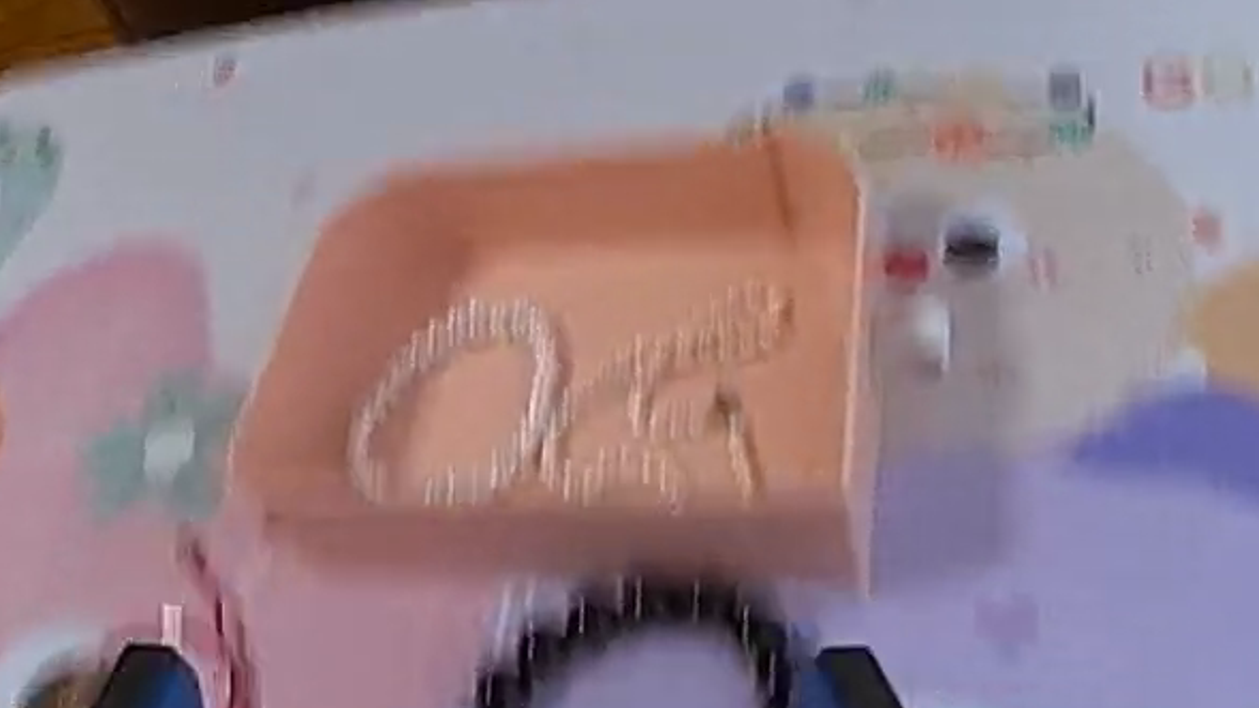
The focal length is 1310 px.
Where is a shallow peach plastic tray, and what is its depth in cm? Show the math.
Position in the image: (625, 242)
Endpoints: (276, 339), (864, 362)
Apparent span = √((864 - 276)² + (362 - 339)²) = 588 px
Physical span ≈ 17.8 cm
Depth = focal length · physical span / apparent span = 1310 · 17.8 / 588 = 39.7 cm
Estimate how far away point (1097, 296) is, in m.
0.36
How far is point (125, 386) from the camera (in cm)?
48.1
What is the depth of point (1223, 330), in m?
0.34
